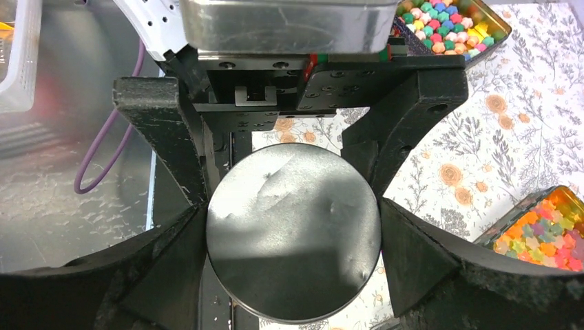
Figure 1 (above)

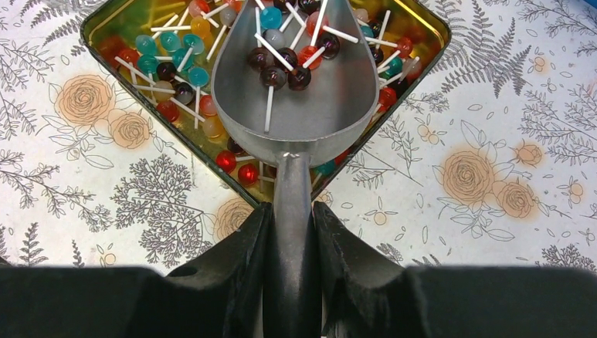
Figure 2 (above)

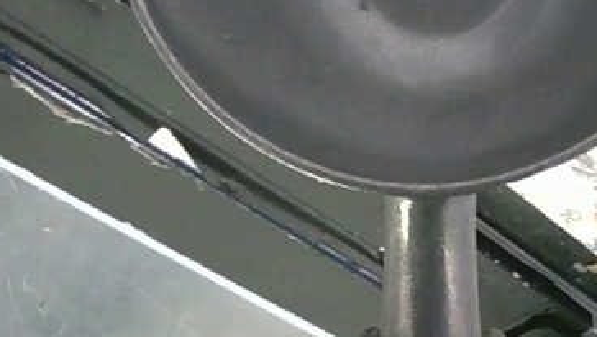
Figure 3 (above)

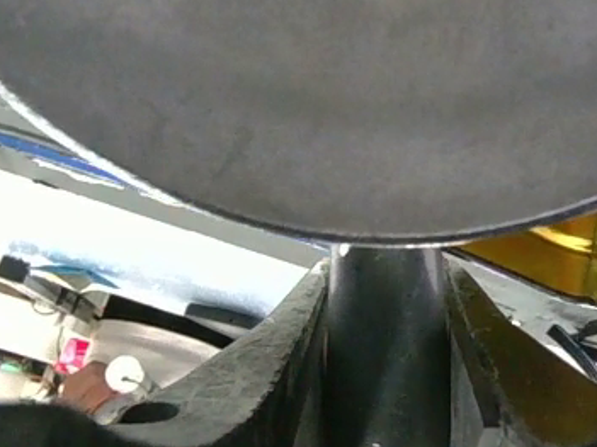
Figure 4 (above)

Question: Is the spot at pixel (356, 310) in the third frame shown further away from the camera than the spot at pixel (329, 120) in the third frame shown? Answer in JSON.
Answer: {"answer": true}

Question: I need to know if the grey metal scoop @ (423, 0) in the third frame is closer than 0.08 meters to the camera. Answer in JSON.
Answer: {"answer": false}

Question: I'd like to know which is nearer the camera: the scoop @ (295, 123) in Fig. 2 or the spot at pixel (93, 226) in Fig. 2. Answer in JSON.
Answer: {"answer": "scoop @ (295, 123) in Fig. 2"}

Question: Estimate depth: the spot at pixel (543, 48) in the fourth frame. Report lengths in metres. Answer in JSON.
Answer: {"answer_m": 0.089}

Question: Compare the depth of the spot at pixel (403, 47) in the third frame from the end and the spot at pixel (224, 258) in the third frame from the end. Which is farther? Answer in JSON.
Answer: {"answer": "spot at pixel (403, 47) in the third frame from the end"}

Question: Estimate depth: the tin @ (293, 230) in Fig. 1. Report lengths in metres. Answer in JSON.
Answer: {"answer_m": 0.135}

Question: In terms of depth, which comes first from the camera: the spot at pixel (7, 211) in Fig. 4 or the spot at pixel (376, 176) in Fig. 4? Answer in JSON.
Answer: {"answer": "spot at pixel (376, 176) in Fig. 4"}

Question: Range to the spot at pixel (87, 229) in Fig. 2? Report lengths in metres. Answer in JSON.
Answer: {"answer_m": 0.223}

